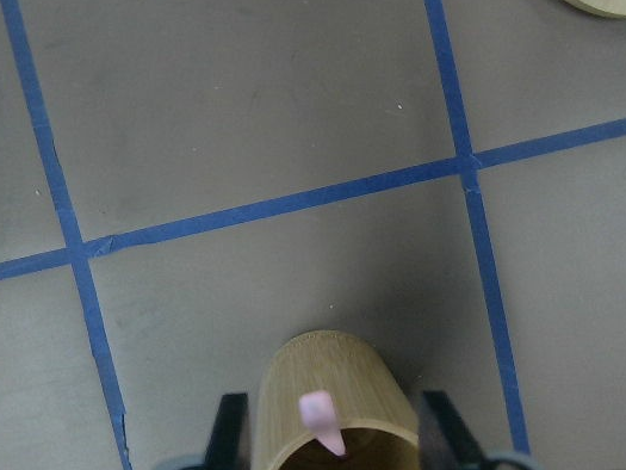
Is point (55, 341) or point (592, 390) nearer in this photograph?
point (55, 341)

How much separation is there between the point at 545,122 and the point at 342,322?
17.0cm

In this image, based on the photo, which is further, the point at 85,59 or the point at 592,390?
the point at 592,390

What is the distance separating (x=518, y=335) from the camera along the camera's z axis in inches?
13.63

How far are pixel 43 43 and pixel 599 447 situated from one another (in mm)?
417

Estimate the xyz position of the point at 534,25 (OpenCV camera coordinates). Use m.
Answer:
(0.130, -0.123, 0.327)

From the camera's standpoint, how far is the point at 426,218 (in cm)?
33.5

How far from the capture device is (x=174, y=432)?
1.112ft

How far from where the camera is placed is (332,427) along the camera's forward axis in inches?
8.21

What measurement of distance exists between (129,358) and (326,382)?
0.142 meters

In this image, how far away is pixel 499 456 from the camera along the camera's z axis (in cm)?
35.4

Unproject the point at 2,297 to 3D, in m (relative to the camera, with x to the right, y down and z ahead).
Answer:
(-0.184, 0.037, 0.324)

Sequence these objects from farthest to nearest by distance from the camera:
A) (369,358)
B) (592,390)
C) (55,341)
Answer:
(592,390)
(55,341)
(369,358)

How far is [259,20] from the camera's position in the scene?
0.317 m

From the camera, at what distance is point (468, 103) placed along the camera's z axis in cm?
32.9

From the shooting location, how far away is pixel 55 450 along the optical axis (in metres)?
0.335

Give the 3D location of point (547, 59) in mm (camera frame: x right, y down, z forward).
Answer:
(138, -104, 329)

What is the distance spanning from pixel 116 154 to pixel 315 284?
0.140 meters

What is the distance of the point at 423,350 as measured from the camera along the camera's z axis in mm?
343

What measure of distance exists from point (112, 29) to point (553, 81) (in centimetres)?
25.9

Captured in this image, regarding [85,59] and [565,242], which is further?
[565,242]

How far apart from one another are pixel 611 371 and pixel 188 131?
11.70 inches

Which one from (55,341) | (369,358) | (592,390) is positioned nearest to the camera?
(369,358)
